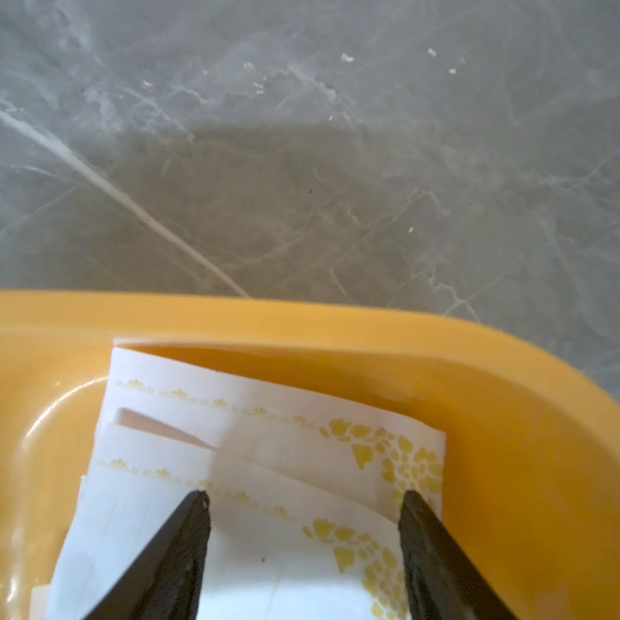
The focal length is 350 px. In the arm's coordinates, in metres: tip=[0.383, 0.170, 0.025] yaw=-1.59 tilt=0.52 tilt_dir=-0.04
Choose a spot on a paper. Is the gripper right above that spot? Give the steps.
Paper: at (359, 450)
Going straight down, the gripper lands at: (299, 511)
Error right in the image ≈ 0.016 m
Error up in the image ≈ 0.016 m
Image right, in the arm's axes = (cos(yaw), sin(yaw)) = (cos(-1.59), sin(-1.59)) = (-0.019, -1.000)
Image up, in the arm's axes = (-sin(yaw), cos(yaw)) = (1.000, -0.019)
Move = error right · image right + error up · image up = 0.016 · (-0.019, -1.000) + 0.016 · (1.000, -0.019) = (0.016, -0.016) m
Target = tip + move = (0.383, 0.170) + (0.016, -0.016) = (0.399, 0.154) m
Distance to move = √(0.016² + (-0.016)²) = 0.023 m
Lined up (within 0.02 m)? 0.023 ≥ 0.02, so no
